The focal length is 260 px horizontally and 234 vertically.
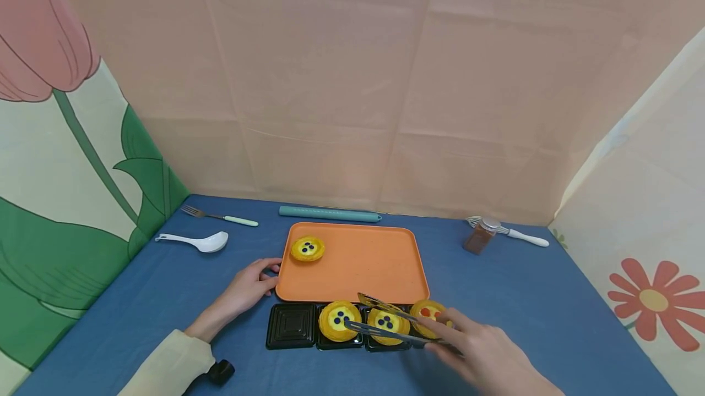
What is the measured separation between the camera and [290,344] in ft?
1.439

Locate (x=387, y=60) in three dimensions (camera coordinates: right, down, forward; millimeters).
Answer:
(52, -263, 449)

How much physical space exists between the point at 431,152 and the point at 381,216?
231 millimetres

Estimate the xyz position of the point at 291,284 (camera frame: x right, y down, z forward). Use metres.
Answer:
(-0.129, 0.191, 0.517)

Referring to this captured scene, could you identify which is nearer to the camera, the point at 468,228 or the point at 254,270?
the point at 254,270

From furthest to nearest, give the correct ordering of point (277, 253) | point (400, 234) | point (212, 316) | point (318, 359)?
point (400, 234) > point (277, 253) > point (318, 359) > point (212, 316)

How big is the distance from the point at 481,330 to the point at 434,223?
0.425 m

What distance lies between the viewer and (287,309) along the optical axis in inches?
18.88

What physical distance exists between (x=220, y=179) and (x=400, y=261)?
1.624 feet

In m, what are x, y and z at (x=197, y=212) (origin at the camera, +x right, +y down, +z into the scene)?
(-0.399, 0.040, 0.653)

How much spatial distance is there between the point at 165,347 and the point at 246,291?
0.119m

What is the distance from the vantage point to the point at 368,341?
0.446 metres

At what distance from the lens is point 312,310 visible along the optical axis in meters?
0.484

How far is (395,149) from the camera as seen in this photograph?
589 mm

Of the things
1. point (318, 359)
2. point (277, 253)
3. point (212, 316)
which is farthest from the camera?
point (277, 253)

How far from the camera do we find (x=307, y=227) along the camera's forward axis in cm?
62.4

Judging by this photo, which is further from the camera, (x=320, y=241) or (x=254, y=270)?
(x=320, y=241)

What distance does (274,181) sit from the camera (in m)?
0.663

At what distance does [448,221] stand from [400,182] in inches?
8.22

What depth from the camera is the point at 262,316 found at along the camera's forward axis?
0.465 meters

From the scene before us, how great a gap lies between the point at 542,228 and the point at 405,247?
454 millimetres

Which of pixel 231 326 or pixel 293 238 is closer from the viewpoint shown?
pixel 231 326

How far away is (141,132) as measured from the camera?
20.48 inches
